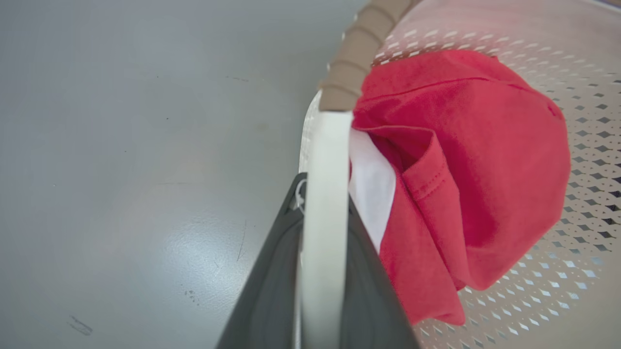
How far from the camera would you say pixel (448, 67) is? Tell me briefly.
Depth: 12.3 cm.

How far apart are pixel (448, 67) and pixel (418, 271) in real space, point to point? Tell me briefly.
Just about 10.7 cm.

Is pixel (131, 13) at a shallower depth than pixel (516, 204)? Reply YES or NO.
NO.

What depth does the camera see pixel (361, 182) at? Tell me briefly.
11.0 cm or so.

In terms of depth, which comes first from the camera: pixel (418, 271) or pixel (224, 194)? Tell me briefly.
Closer: pixel (418, 271)

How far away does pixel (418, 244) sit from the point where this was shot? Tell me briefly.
Depth: 11.9 cm.

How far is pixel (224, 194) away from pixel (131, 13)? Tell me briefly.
That's roughly 15.2 cm.

